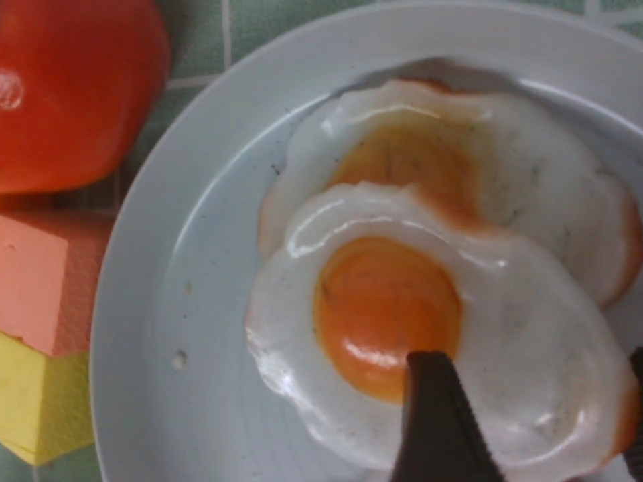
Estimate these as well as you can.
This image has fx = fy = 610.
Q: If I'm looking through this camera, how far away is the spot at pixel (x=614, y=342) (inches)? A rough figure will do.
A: 4 inches.
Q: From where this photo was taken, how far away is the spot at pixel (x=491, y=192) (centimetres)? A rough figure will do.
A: 13 centimetres.
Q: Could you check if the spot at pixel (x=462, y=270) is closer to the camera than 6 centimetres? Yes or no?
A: No.
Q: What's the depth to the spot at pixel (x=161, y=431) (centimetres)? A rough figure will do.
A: 19 centimetres.
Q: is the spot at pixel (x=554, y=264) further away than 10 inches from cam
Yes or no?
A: No.
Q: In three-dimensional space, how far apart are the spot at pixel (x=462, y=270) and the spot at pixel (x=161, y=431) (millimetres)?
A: 119 millimetres.
